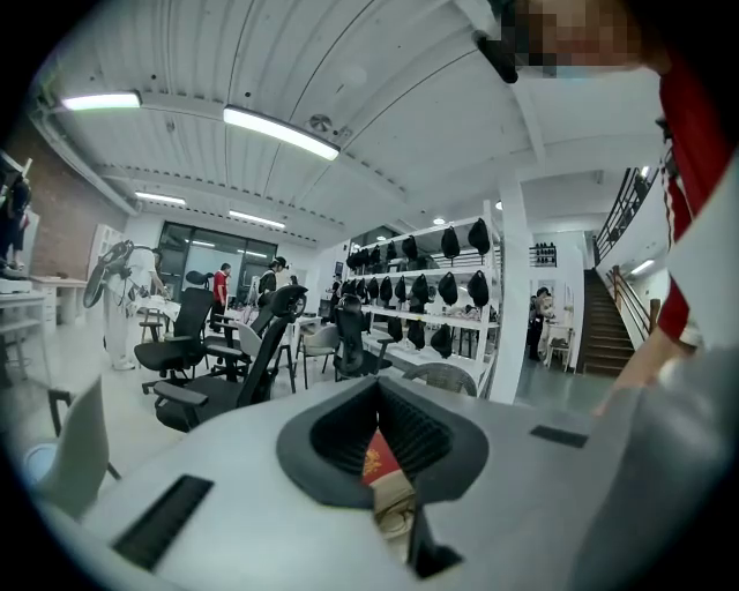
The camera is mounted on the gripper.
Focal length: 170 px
- The spot at (x=356, y=212) nearer to the lens than the spot at (x=286, y=182)?
- no
- The spot at (x=395, y=313) nearer to the lens than the spot at (x=322, y=257)?
- yes
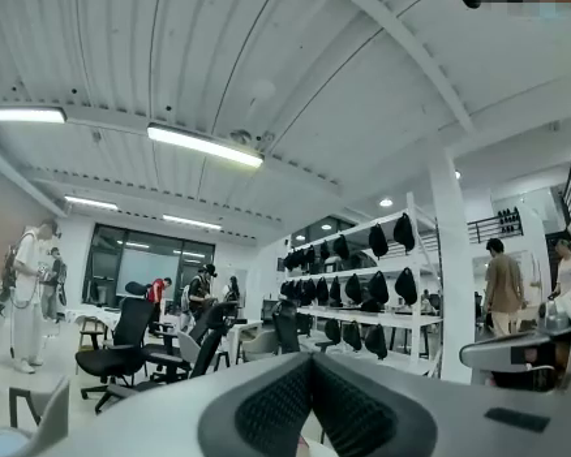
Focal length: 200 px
- The spot at (x=299, y=255) nearer to the lens than the spot at (x=331, y=112)?
- no
- The spot at (x=402, y=293) nearer to the lens than the spot at (x=275, y=263)?
- yes
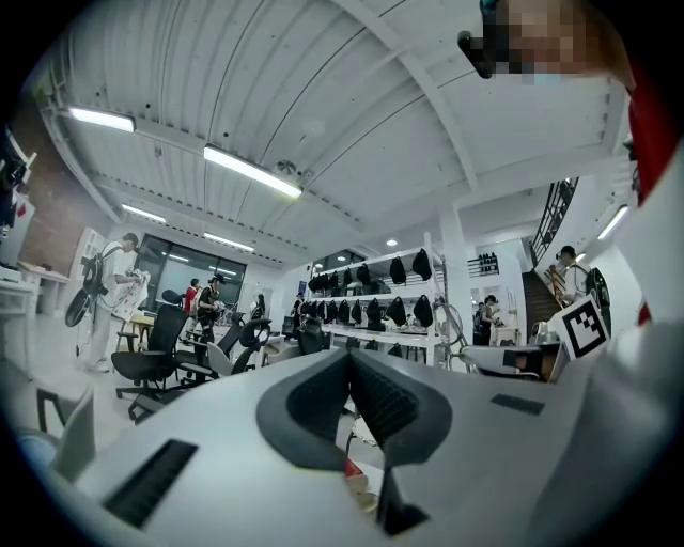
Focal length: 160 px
- The spot at (x=245, y=302) nearer to the lens than the spot at (x=304, y=172)?
- no
- The spot at (x=376, y=270) nearer to the lens than the spot at (x=332, y=147)?
- no
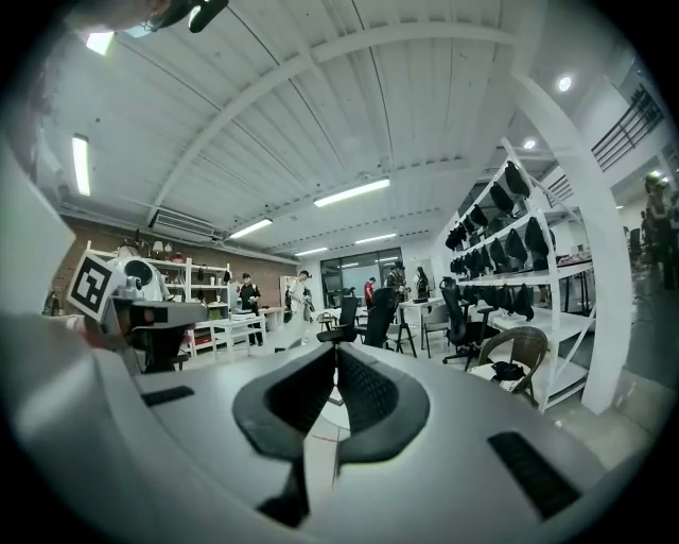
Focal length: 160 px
- The spot at (x=395, y=234) nearer to the lens than the spot at (x=417, y=175)?
- no
- The spot at (x=273, y=159) nearer to the lens than the spot at (x=340, y=172)?
- yes
